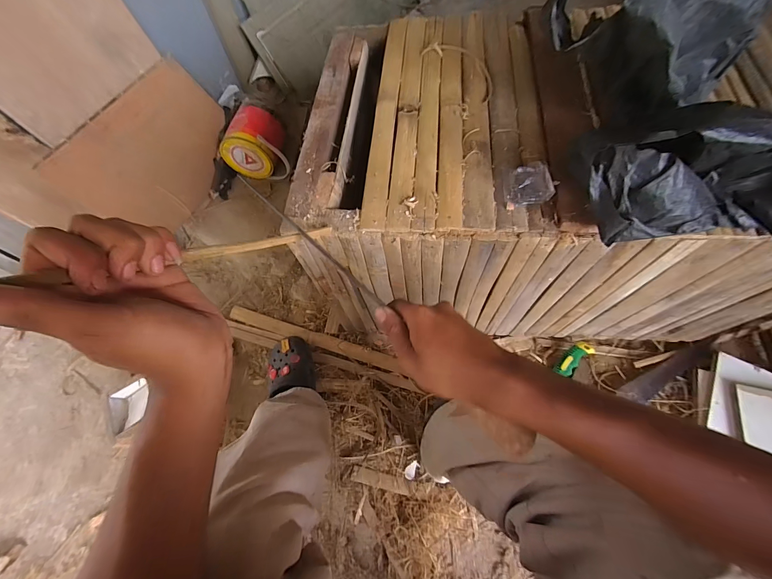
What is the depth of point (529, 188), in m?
0.401
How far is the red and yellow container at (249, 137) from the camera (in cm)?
98.3
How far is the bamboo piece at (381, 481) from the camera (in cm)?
69.3
